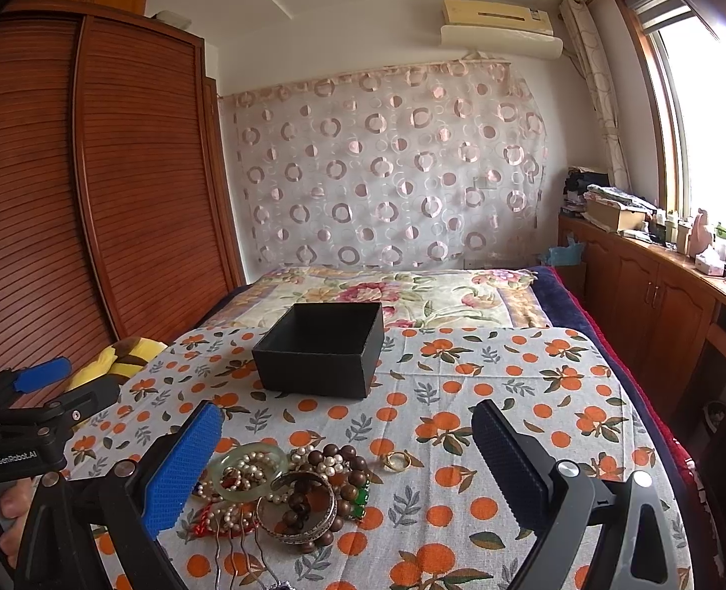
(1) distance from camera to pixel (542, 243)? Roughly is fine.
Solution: 2.0 m
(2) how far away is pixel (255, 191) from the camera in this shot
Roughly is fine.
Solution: 2.2 m
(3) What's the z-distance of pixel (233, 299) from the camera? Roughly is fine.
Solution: 1.3 m
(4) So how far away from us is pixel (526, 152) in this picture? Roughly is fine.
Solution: 1.8 m
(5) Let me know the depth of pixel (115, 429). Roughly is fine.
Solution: 0.3 m
